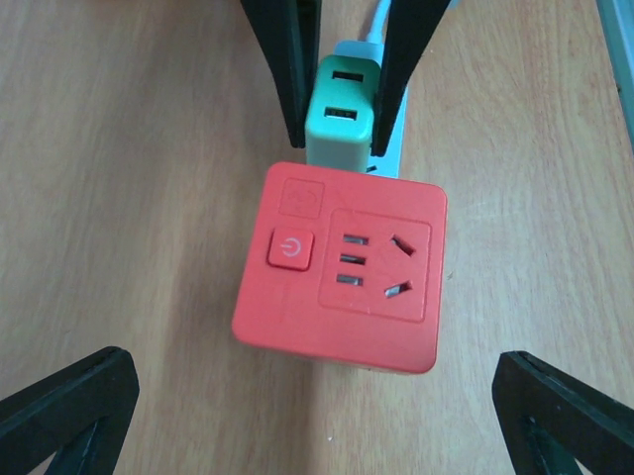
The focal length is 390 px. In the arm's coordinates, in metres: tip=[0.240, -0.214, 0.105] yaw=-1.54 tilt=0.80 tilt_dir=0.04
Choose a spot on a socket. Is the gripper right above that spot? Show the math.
Socket: pixel (342, 279)
Spot straight below the gripper: (318, 372)
Error right in the picture ≈ 0.007 m
Error up in the picture ≈ 0.026 m
Picture right, in the arm's axes = (cos(yaw), sin(yaw)) = (cos(-1.54), sin(-1.54)) = (0.031, -1.000)
Picture up, in the arm's axes = (-sin(yaw), cos(yaw)) = (1.000, 0.031)
Move = error right × picture right + error up × picture up = 0.007 × (0.031, -1.000) + 0.026 × (1.000, 0.031) = (0.026, -0.006) m
New position = tip + move = (0.240, -0.214) + (0.026, -0.006) = (0.266, -0.220) m
Length of the move = √(0.026² + (-0.006)²) = 0.027 m
Lined up (within 0.02 m)? 0.027 ≥ 0.02, so no
